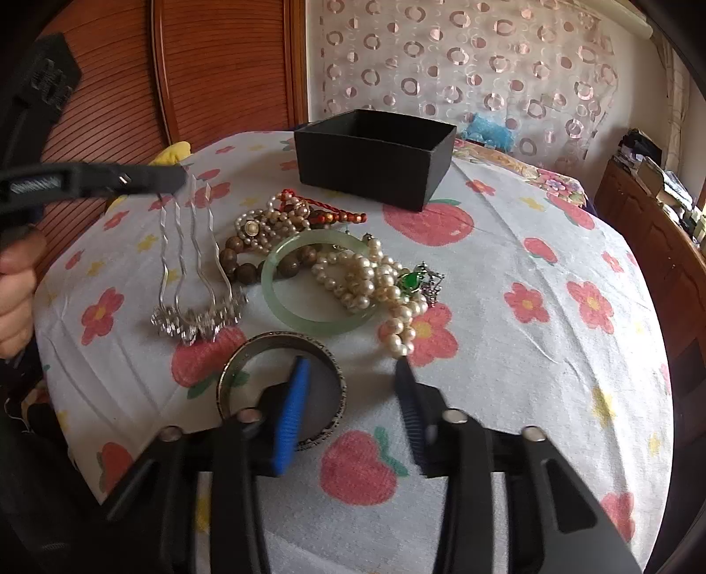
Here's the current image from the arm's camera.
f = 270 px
Of the pair the black box at column 376, row 154 and the silver hair comb at column 189, row 324, the one farther out is the black box.
Taking depth into account, the silver hair comb at column 189, row 324 and the metal cuff at column 229, row 374 are 4.5 cm apart.
Of point column 543, row 261 and the metal cuff at column 229, row 374, the one farther from the camera is point column 543, row 261.
Of the pair point column 169, row 177 and point column 503, row 216, the one farther out is point column 503, row 216.
From the camera, point column 440, row 73 is more distant than point column 322, row 375 by 124.2 cm.
Measured from the camera, point column 557, row 345 is 13.3 cm away.
